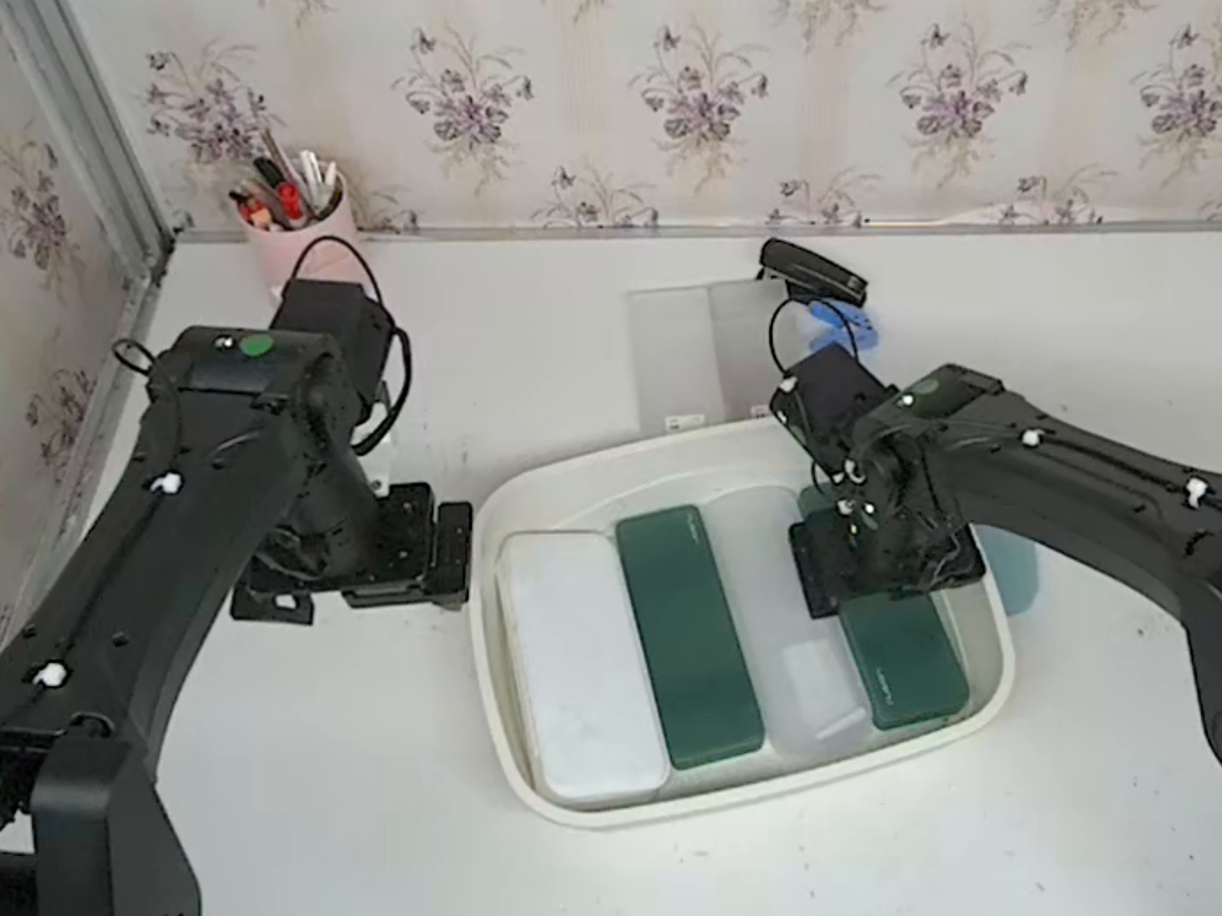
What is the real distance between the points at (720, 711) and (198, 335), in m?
0.460
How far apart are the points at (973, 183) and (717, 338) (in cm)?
30.9
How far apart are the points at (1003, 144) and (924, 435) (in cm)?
59.5
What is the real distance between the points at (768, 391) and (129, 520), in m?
0.641
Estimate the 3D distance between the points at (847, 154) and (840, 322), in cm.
17.4
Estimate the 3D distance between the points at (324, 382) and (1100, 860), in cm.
60.4
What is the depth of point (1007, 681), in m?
0.858
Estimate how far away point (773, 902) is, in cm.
83.8
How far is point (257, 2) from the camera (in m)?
1.075
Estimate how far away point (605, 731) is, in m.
0.886
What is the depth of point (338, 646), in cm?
87.2
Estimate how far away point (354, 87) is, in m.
1.157
